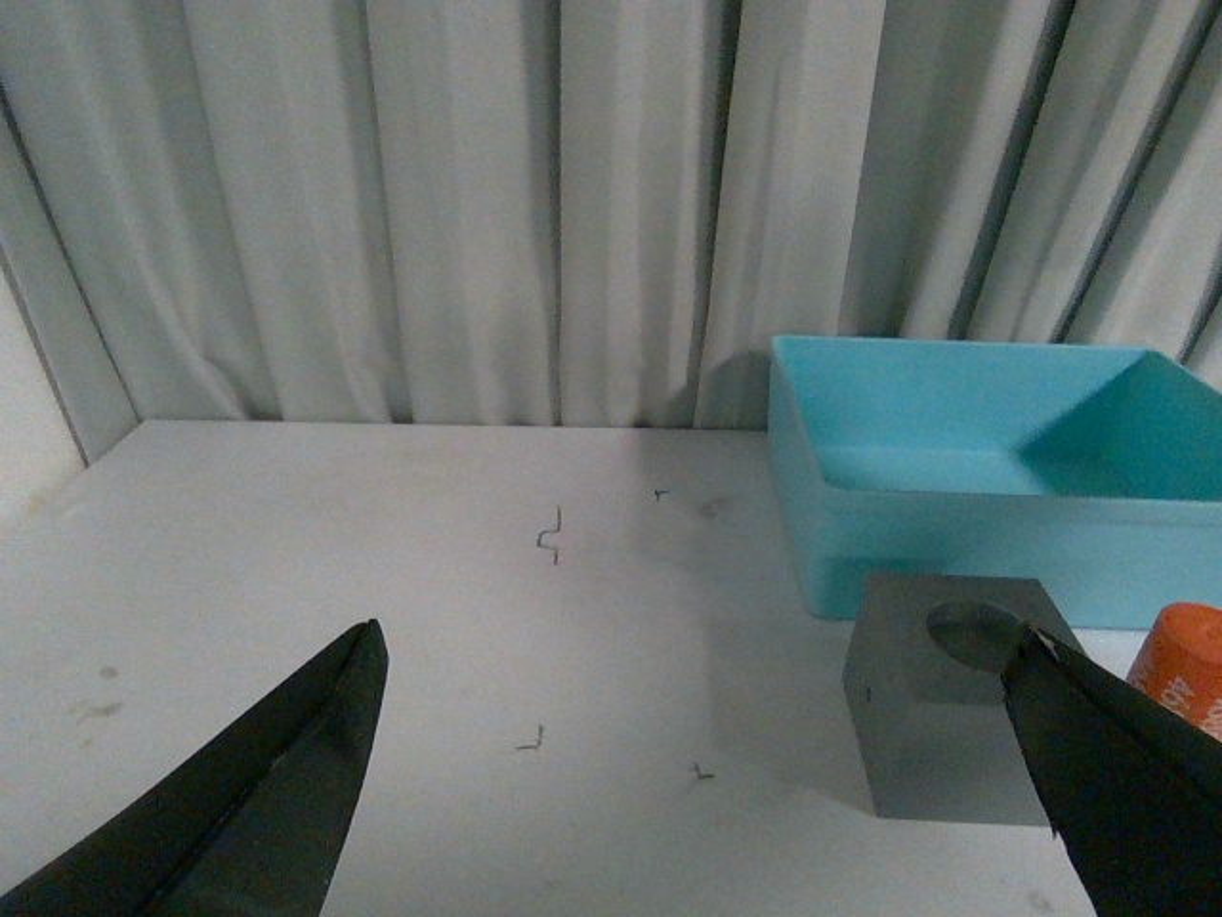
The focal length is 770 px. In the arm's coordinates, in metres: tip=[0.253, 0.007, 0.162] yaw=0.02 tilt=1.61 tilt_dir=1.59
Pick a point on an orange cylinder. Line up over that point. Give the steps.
Orange cylinder: at (1177, 667)
Where the gripper would land: below the image
Offset right in the image: about 0.265 m
Offset up in the image: about 0.192 m
Image right, in the arm's axes = (cos(yaw), sin(yaw)) = (cos(0.02), sin(0.02)) = (1.000, 0.020)
Image up, in the arm's axes = (-sin(yaw), cos(yaw)) = (-0.020, 1.000)
Move = offset right * image right + offset up * image up = 0.265 * (1.000, 0.020) + 0.192 * (-0.020, 1.000) = (0.261, 0.197) m
New position = tip + move = (0.253, 0.007) + (0.261, 0.197) = (0.514, 0.204) m
Length of the move = sqrt(0.261^2 + 0.197^2) = 0.327 m
Already lined up (within 0.02 m)? 0.327 >= 0.02, so no
